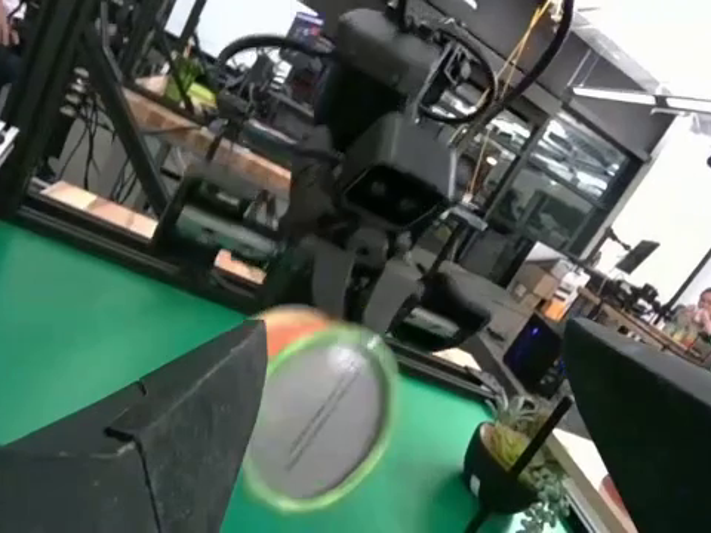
[INFO] the point at column 624, row 203 z-depth: 4855 millimetres
[INFO] distance between the point at column 596, row 190 and the point at column 624, row 203: 329 millimetres
[INFO] the point at column 596, row 190 or the point at column 554, row 369 farther away: The point at column 596, row 190
[INFO] the point at column 456, row 37 z-depth: 274 millimetres
[INFO] farther from lens, the point at column 203, row 483 or the point at column 292, row 446: The point at column 292, row 446
